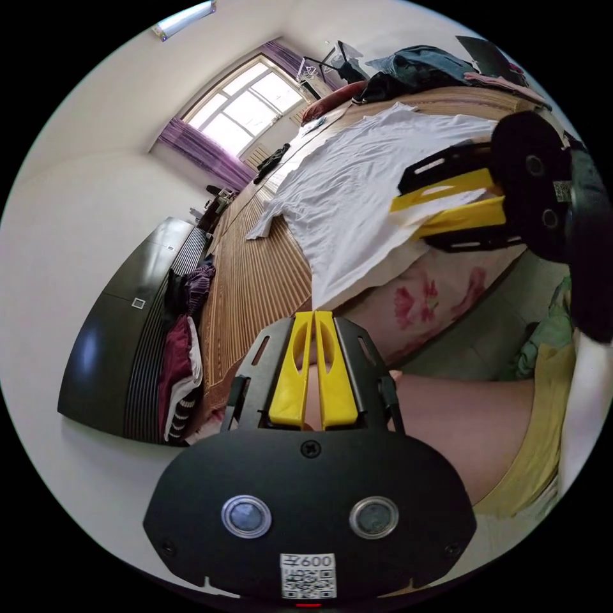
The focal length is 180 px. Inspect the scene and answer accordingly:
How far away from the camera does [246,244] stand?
2.474 ft

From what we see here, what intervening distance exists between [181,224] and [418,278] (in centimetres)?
293.0

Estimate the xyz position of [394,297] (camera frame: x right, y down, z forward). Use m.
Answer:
(0.129, -0.023, 0.258)

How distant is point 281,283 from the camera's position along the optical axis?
43.2 centimetres

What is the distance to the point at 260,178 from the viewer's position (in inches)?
52.33

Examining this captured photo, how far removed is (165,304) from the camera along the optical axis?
94.4cm

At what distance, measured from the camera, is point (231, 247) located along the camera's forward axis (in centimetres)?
90.9

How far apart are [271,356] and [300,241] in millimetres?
412

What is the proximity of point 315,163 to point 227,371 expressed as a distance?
0.858 m

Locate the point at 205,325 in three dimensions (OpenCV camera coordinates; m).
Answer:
(-0.470, 0.058, 0.718)

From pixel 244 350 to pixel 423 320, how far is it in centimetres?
39.7

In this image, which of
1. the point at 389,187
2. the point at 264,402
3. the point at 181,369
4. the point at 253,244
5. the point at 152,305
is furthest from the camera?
the point at 152,305

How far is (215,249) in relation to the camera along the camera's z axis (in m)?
1.265

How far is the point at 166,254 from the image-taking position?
1482 mm

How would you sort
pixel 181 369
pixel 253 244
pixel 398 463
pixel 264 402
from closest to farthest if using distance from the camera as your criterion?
pixel 398 463
pixel 264 402
pixel 181 369
pixel 253 244

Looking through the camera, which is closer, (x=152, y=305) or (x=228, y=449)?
(x=228, y=449)

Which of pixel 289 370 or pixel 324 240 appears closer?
pixel 289 370

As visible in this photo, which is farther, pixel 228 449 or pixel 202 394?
pixel 202 394

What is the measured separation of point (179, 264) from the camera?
151.7 centimetres

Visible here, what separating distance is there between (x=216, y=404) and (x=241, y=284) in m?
0.394

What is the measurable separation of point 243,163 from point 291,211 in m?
4.470

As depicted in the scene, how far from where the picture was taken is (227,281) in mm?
719

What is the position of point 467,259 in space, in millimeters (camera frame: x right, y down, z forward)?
(254, -86, 218)
